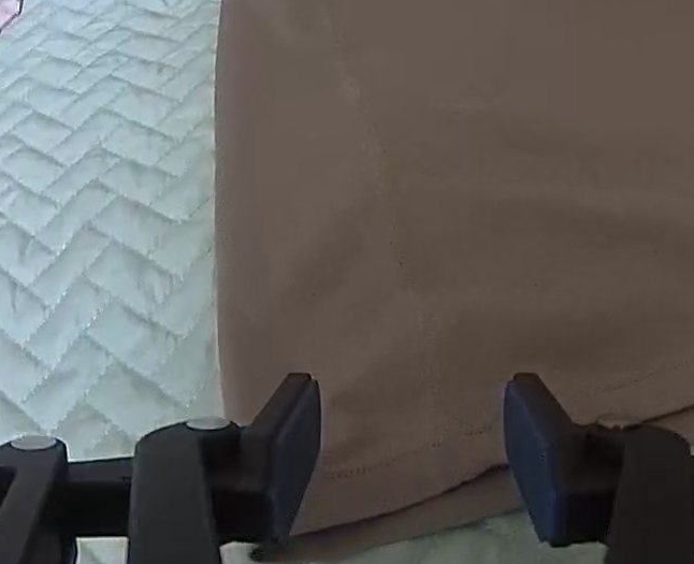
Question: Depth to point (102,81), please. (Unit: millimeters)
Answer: About 307 mm.

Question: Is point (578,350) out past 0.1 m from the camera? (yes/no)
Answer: Yes.

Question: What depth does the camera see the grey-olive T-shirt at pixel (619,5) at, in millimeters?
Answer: About 271 mm.

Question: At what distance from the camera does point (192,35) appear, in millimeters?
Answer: About 315 mm.

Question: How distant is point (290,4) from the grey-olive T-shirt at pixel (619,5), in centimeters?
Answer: About 12.8 cm.

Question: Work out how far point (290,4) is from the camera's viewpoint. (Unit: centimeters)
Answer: About 30.4 cm.

